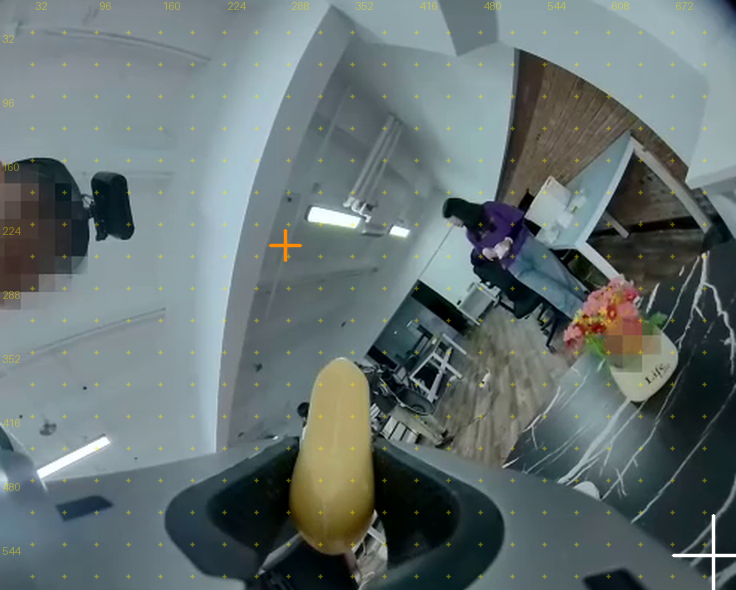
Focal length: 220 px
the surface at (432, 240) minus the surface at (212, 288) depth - 14.8 feet.
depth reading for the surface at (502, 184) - 9.7 feet.
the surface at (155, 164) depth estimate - 3.9 feet.
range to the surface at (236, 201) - 3.6 feet.
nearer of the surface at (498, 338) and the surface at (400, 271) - The surface at (498, 338).
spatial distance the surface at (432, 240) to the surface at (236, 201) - 17.8 feet.
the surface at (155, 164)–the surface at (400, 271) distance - 18.4 feet.
